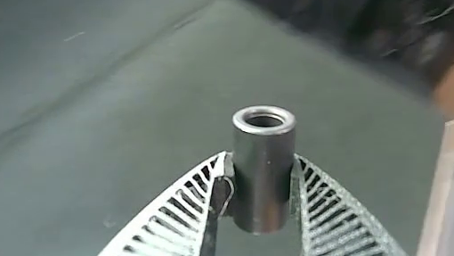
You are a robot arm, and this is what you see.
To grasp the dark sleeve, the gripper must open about 1.8 centimetres.
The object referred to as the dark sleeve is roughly 4.1 centimetres long.
